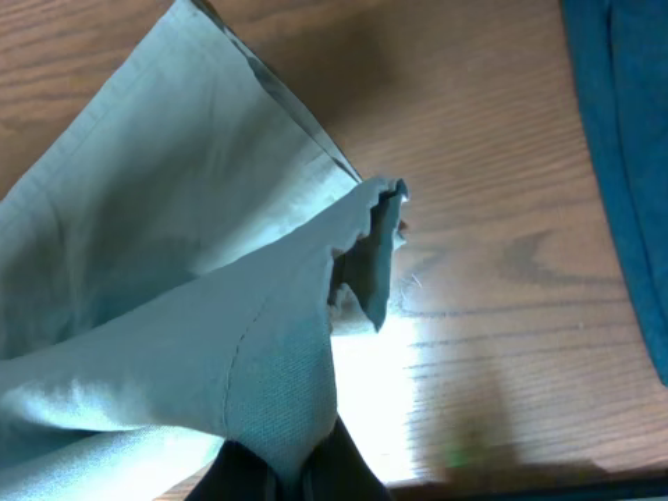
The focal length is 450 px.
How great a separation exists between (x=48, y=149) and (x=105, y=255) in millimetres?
99

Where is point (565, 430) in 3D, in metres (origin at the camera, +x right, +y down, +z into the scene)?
(0.179, 0.140, 0.370)

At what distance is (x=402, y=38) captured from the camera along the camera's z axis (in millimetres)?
319

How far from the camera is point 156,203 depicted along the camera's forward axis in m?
0.353

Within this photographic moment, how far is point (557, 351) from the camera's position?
1.173 feet

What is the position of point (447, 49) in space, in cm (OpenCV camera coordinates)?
(7.7, -13.9, 31.9)

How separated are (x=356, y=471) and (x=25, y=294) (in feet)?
1.381

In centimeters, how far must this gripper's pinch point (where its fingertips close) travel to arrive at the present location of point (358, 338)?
27.4

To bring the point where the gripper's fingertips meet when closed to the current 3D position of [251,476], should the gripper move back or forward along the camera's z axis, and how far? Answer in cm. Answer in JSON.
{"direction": "back", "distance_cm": 3.7}

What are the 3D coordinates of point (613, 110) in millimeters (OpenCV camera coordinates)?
(182, -92, 315)

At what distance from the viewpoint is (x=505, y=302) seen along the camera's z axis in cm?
35.2

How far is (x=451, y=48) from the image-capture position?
0.319 metres

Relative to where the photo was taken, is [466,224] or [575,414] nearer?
[466,224]

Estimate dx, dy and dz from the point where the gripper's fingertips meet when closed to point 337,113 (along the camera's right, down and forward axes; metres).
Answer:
(0.012, -0.135, 0.237)

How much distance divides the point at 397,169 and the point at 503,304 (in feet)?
0.422

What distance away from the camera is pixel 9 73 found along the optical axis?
33.9 cm

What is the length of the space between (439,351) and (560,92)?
20.3 cm

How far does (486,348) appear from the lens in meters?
0.361

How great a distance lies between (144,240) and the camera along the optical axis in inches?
14.13

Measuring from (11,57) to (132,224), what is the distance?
0.166m

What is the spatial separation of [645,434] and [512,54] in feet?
0.980

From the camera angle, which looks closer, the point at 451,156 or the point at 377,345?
the point at 451,156

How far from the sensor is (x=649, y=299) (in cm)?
34.2

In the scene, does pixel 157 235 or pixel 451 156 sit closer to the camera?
pixel 451 156

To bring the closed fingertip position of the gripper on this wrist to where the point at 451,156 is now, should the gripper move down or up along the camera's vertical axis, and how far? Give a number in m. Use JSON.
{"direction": "up", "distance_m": 0.102}
